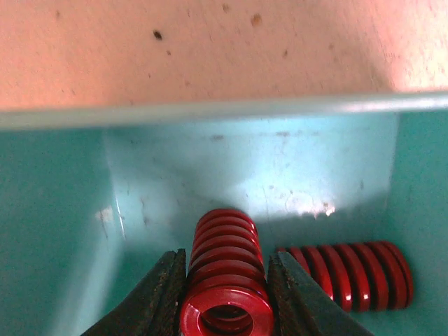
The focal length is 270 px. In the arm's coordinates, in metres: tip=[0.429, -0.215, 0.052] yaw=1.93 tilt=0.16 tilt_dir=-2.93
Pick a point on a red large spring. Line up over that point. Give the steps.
Red large spring: pixel (226, 277)
Where the gripper would land: (230, 267)
Gap right in the picture ≈ -0.002 m
Gap up in the picture ≈ 0.004 m
Picture right, in the arm's axes = (cos(yaw), sin(yaw)) = (cos(1.93), sin(1.93)) = (-0.352, 0.936)
Picture up, in the arm's axes = (-sin(yaw), cos(yaw)) = (-0.936, -0.352)
Move = gap right × picture right + gap up × picture up = -0.002 × (-0.352, 0.936) + 0.004 × (-0.936, -0.352) = (-0.003, -0.003) m
Goal = tip + move = (0.429, -0.215) + (-0.003, -0.003) = (0.426, -0.218) m
Distance to move = √((-0.003)² + (-0.003)²) = 0.004 m
Already lined up (within 0.02 m)? 0.004 < 0.02, so yes
